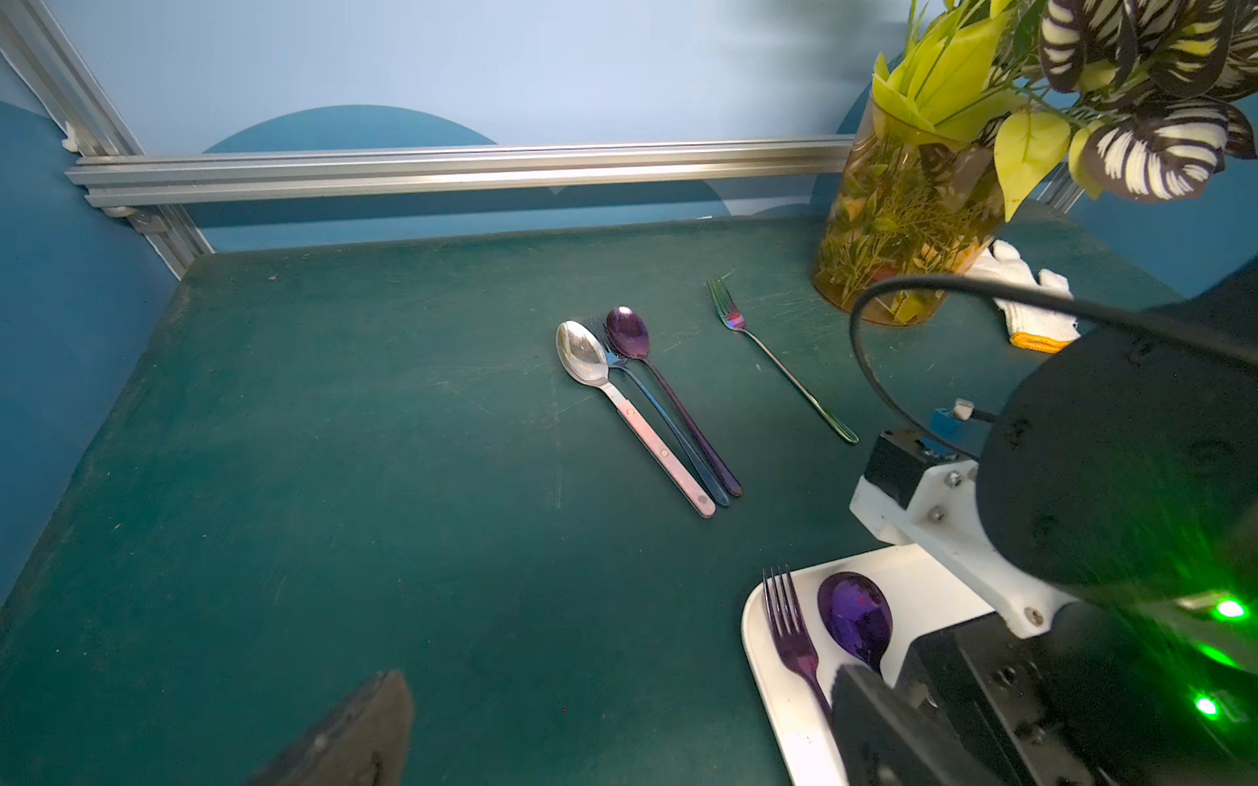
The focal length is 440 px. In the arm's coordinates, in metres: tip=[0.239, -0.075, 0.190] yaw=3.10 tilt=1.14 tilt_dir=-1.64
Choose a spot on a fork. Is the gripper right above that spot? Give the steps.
Fork: at (718, 290)
Going straight down, the gripper lands at: (600, 743)
Gap right in the picture ≈ 0.119 m
Gap up in the picture ≈ 0.381 m
Picture right, in the arm's axes = (cos(yaw), sin(yaw)) = (cos(3.10), sin(3.10)) = (-0.999, 0.042)
Picture up, in the arm's axes = (-sin(yaw), cos(yaw)) = (-0.042, -0.999)
Move = gap right · picture right + gap up · picture up = 0.119 · (-0.999, 0.042) + 0.381 · (-0.042, -0.999) = (-0.135, -0.376) m
Target = tip + move = (0.239, -0.075) + (-0.135, -0.376) = (0.104, -0.451) m
Distance to move = √((-0.135)² + (-0.376)²) = 0.400 m
Lined up (within 0.02 m)? 0.400 ≥ 0.02, so no
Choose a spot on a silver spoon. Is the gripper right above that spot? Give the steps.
Silver spoon: at (583, 355)
Going straight down, the gripper lands at: (600, 743)
Gap right in the picture ≈ -0.022 m
Gap up in the picture ≈ 0.258 m
Picture right, in the arm's axes = (cos(yaw), sin(yaw)) = (cos(3.10), sin(3.10)) = (-0.999, 0.042)
Picture up, in the arm's axes = (-sin(yaw), cos(yaw)) = (-0.042, -0.999)
Move = gap right · picture right + gap up · picture up = -0.022 · (-0.999, 0.042) + 0.258 · (-0.042, -0.999) = (0.011, -0.259) m
Target = tip + move = (0.239, -0.075) + (0.011, -0.259) = (0.250, -0.334) m
Distance to move = √(0.011² + (-0.259)²) = 0.259 m
Lined up (within 0.02 m)? 0.259 ≥ 0.02, so no
